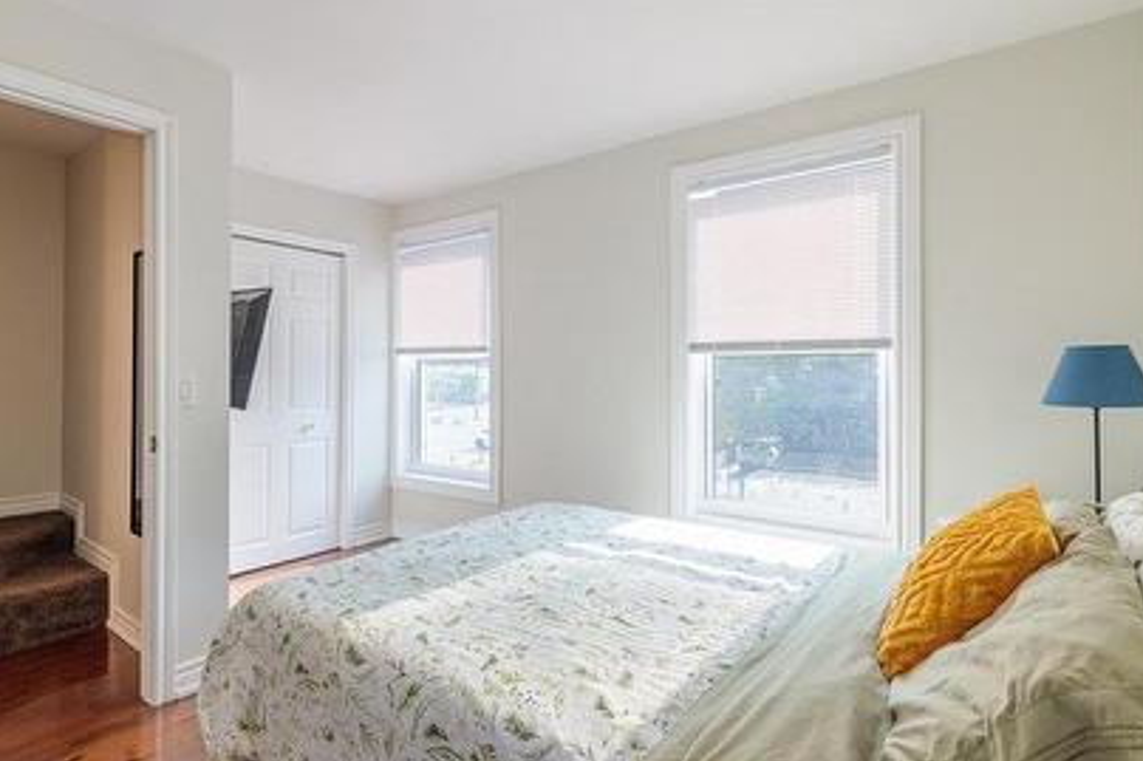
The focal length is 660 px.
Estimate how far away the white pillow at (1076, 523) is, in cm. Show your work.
Opposite edges: (1055, 532), (1100, 510)
Real span: about 11.7 cm
Span in the image = sqrt((1100 - 1055)^2 + (532 - 510)^2) = 50 px
Distance = focal length * real span / span in the image = 660 * 11.7 / 50 = 154.4 cm
